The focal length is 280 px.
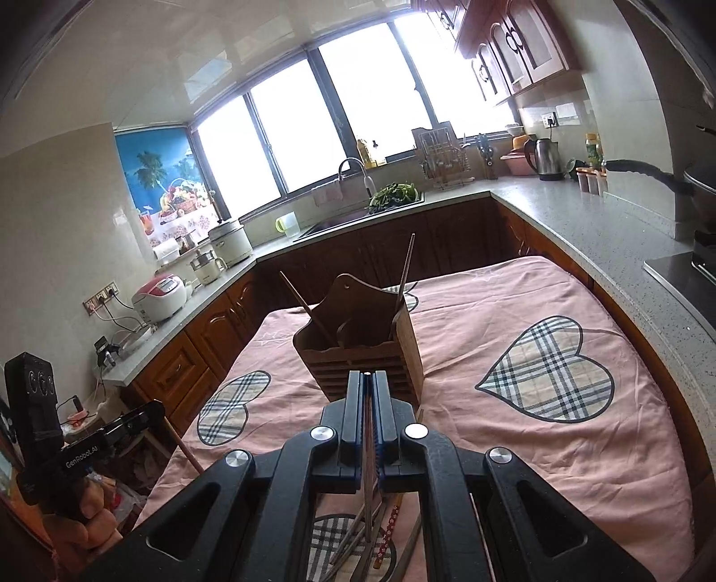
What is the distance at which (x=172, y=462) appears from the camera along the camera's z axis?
14.60 inches

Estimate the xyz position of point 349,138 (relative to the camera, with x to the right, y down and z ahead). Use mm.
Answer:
(-111, -1271, 1801)

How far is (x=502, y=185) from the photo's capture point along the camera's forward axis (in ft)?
3.905

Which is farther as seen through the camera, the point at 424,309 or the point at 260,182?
the point at 260,182

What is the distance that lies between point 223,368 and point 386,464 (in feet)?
4.613

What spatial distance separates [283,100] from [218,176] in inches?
37.47

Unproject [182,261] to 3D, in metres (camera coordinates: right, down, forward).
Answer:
(-1.277, -0.320, 1.617)

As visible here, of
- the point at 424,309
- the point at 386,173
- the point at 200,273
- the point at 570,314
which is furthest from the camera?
the point at 386,173

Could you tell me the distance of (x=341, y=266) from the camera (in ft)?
5.083

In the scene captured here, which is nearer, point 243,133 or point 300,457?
point 300,457

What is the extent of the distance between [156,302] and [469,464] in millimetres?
1491

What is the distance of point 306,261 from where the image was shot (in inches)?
61.82

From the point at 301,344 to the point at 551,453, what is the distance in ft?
1.125

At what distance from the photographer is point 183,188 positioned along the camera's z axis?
1819 mm

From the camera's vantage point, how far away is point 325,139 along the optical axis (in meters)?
1.854

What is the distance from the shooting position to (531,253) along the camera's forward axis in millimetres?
816

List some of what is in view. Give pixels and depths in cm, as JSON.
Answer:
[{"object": "thin metal chopstick", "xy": [368, 502], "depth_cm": 24.9}, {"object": "wooden utensil holder", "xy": [365, 347], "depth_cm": 32.9}]

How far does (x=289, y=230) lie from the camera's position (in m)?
1.836
